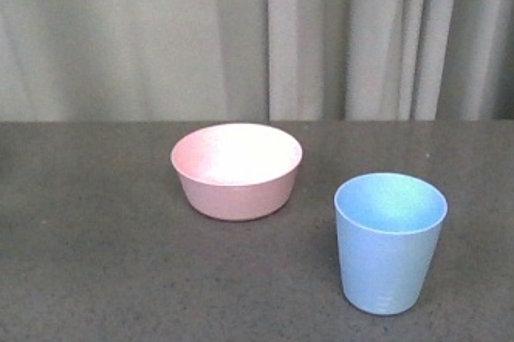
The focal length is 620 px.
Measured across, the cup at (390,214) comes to 6.7 cm.
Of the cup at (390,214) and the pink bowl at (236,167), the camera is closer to the cup.
